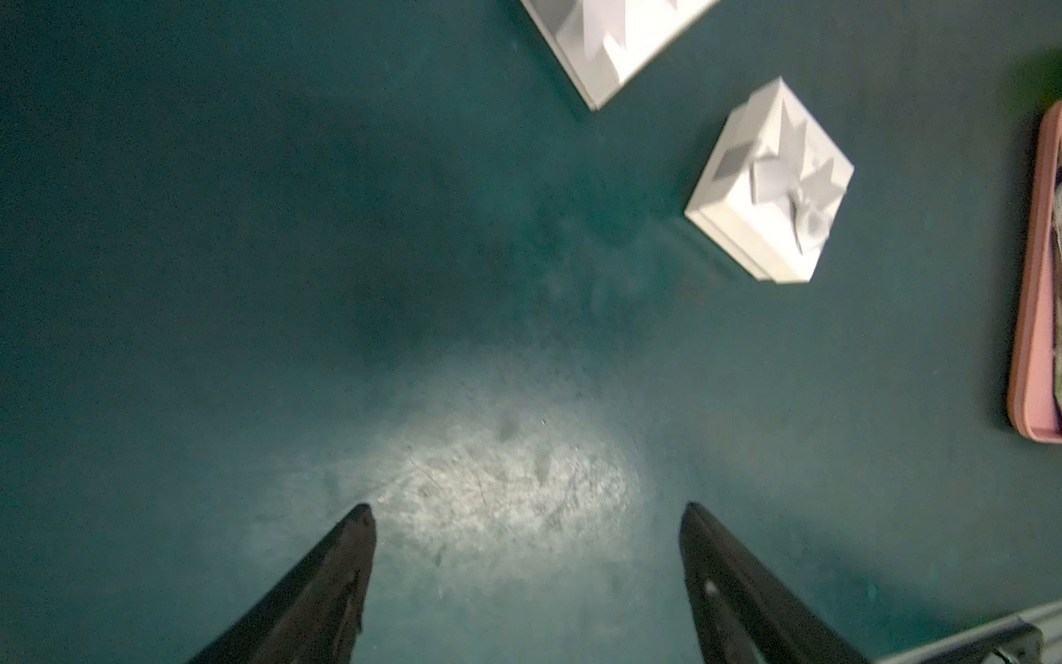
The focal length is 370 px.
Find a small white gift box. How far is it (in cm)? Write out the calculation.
Location: (772, 185)
Endpoints: (712, 152), (837, 210)
Size in pixels = sqrt((837 - 712)^2 + (210 - 152)^2) = 138 px
Actual size: about 7.9 cm
Depth = focal length * actual size / size in pixels = 370 * 7.9 / 138 = 21.2 cm
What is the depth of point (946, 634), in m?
0.322
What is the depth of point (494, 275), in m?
0.185
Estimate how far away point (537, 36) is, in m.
0.189
